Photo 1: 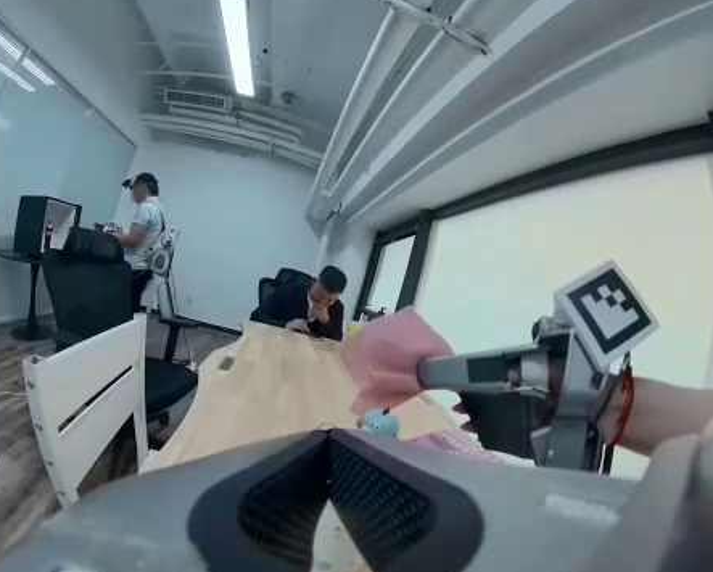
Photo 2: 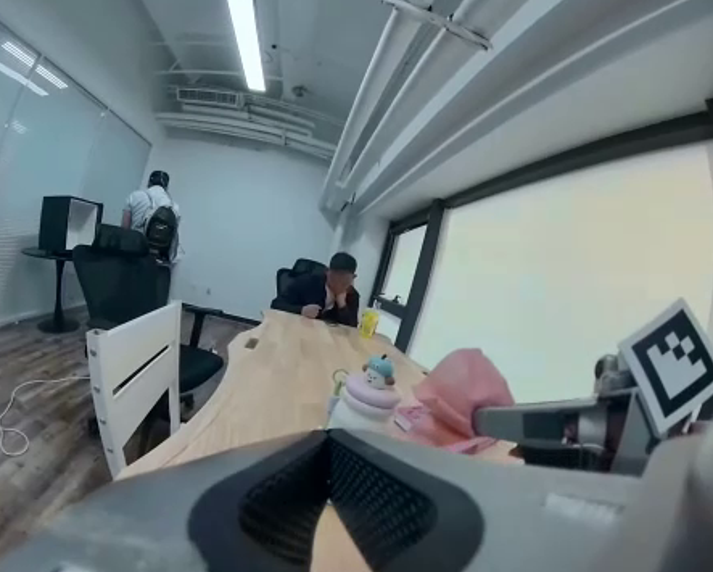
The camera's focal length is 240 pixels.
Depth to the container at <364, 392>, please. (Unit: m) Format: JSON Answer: {"estimate_m": 0.25}
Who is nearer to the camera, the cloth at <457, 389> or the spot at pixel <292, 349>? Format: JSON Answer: {"estimate": "cloth at <457, 389>"}
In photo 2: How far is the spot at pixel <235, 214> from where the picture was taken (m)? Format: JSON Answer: {"estimate_m": 3.29}
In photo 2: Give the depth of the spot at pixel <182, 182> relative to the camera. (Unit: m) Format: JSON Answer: {"estimate_m": 3.02}
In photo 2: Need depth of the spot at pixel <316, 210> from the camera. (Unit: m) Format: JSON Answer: {"estimate_m": 3.61}
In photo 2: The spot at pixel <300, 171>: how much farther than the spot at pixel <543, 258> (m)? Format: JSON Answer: {"estimate_m": 2.55}
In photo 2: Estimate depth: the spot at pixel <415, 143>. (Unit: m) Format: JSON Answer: {"estimate_m": 1.52}
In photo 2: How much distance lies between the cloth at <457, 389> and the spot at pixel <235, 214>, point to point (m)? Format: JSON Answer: {"estimate_m": 3.80}
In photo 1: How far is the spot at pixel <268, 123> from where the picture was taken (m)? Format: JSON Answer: {"estimate_m": 2.83}
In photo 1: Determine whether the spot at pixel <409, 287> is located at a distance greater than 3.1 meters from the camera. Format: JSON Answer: {"estimate": false}
